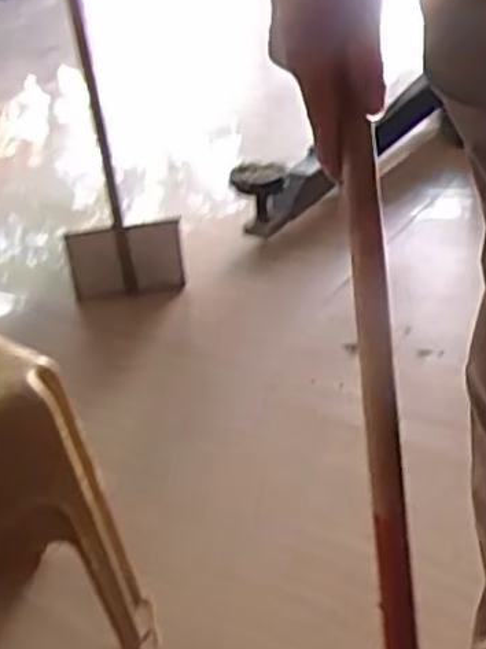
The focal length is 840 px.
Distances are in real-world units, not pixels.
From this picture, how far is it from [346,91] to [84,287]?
1094mm

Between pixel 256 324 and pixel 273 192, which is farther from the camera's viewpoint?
pixel 273 192

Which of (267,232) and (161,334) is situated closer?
(161,334)

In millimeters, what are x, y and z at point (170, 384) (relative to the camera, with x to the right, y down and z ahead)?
(-113, 95, 1317)

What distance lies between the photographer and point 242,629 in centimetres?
94.1

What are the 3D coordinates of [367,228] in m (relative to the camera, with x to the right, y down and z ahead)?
(0.078, -0.060, 0.534)

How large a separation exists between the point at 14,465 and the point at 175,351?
2.504 feet

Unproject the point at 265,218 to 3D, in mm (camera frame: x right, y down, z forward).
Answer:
(46, -213, 1719)

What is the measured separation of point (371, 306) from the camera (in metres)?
0.526

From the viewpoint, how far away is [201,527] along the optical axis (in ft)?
3.424

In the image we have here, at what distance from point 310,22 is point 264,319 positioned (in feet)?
3.384

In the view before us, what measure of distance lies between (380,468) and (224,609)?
50.5cm

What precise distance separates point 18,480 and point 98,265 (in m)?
0.934

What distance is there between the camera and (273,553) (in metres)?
1.050

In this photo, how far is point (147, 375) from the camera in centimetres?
133.4

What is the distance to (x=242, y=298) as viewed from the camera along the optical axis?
1576mm

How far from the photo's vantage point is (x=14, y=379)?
2.238 ft

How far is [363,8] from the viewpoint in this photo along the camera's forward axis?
51.0 cm

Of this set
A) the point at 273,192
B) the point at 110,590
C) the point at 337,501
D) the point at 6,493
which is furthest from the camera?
the point at 273,192

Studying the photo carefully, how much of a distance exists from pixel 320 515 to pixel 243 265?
0.669m

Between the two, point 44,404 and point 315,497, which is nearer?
point 44,404

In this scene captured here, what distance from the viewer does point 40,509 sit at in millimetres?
678

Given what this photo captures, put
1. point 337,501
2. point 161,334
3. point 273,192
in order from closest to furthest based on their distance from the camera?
1. point 337,501
2. point 161,334
3. point 273,192
